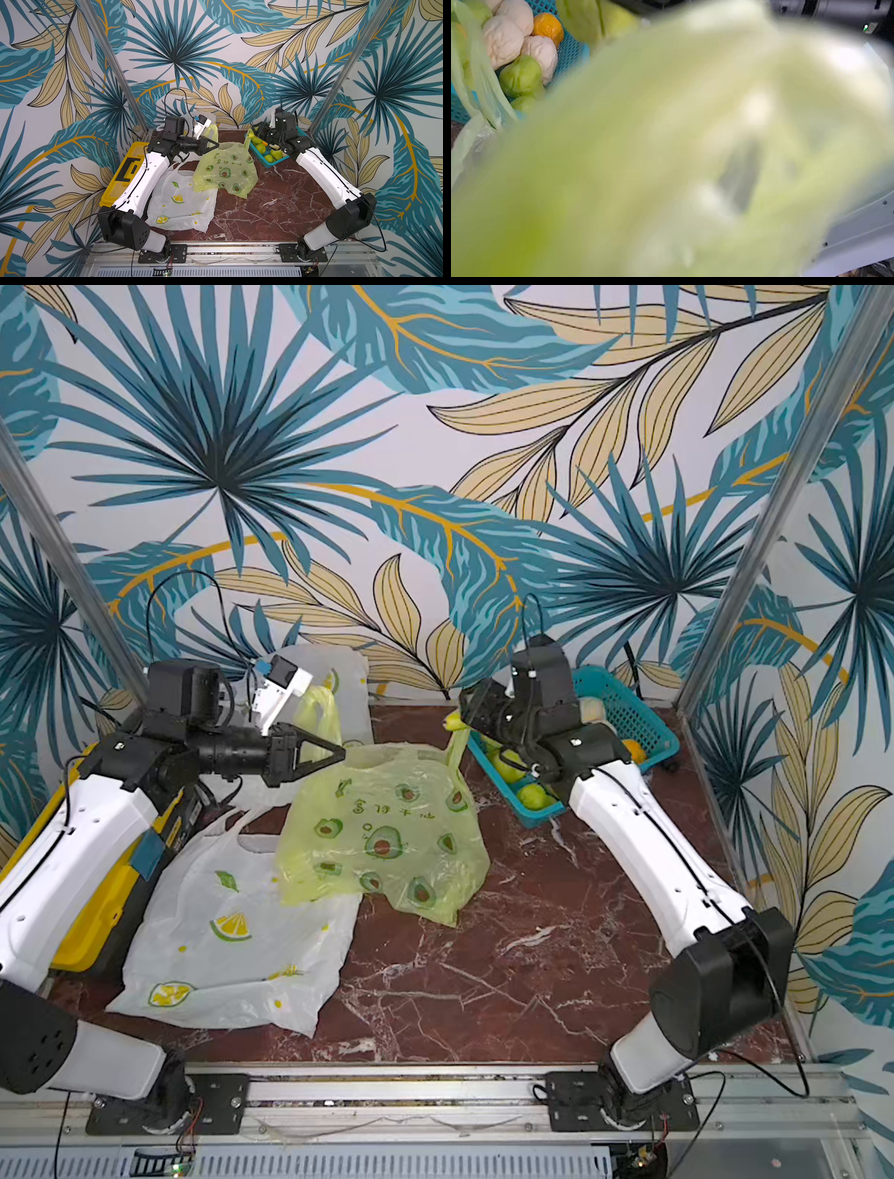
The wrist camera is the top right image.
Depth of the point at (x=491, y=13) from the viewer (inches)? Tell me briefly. The point at (x=491, y=13) is at a depth of 19.3in.
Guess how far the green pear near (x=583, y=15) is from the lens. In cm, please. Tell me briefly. Relative to the camera, the green pear near (x=583, y=15) sits at a depth of 20.9cm.
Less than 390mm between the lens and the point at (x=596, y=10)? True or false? True.
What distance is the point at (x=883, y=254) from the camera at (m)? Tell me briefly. The range from the camera to the point at (x=883, y=254) is 0.474m.
